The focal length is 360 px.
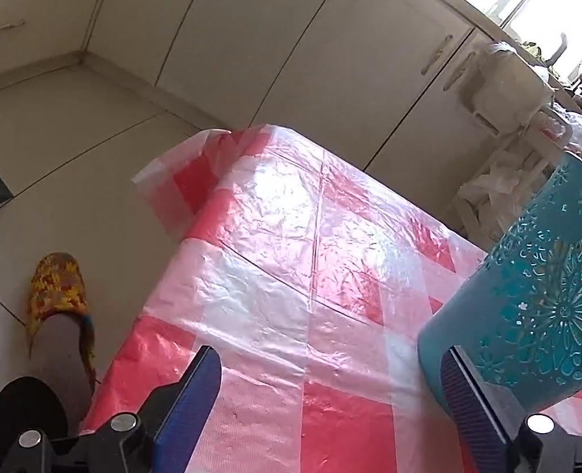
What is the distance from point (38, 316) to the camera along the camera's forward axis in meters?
0.408

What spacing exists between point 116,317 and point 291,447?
0.550 metres

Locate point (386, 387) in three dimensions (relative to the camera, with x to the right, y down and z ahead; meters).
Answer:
(0.053, 0.085, 0.183)

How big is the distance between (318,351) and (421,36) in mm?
941

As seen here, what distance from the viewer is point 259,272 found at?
200mm

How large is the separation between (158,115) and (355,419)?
1.169 metres

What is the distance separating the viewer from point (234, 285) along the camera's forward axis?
18.4cm

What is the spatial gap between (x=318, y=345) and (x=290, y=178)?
0.502ft

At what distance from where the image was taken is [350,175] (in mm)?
361

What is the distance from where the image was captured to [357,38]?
2.843 feet

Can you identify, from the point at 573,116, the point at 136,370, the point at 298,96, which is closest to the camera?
the point at 136,370

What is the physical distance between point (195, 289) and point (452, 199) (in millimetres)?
1024

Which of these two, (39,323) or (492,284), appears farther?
(39,323)

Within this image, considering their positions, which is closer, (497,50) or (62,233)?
(62,233)

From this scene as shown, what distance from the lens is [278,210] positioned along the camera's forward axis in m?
0.251

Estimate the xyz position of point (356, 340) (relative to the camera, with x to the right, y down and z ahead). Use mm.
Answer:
(38, 61, 199)

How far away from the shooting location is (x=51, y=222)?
63.0cm

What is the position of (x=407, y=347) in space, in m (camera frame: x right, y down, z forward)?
(0.076, 0.073, 0.217)

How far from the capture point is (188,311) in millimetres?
158

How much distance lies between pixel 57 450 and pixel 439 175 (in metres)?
1.090

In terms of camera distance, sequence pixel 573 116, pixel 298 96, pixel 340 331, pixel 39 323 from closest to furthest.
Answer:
pixel 340 331, pixel 39 323, pixel 573 116, pixel 298 96

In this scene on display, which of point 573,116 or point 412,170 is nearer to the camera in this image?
point 573,116

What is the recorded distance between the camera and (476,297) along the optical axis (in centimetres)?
18.9
